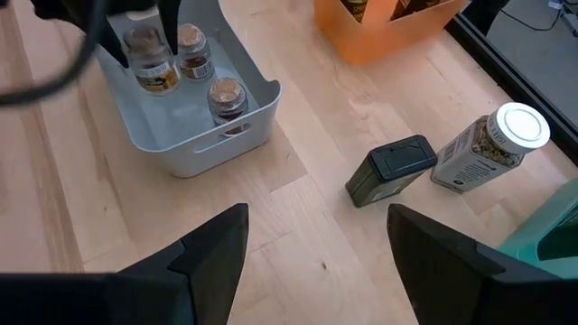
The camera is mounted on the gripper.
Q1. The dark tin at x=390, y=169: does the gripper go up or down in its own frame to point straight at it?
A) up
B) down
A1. B

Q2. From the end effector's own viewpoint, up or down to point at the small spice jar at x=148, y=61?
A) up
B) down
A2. A

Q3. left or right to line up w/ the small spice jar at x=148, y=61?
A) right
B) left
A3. B

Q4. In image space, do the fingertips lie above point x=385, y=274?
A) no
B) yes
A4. B

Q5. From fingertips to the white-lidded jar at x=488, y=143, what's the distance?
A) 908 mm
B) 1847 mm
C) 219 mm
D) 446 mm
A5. C

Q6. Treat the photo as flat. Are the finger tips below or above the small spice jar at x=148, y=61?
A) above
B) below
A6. B

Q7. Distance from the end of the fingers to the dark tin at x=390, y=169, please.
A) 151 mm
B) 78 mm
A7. A

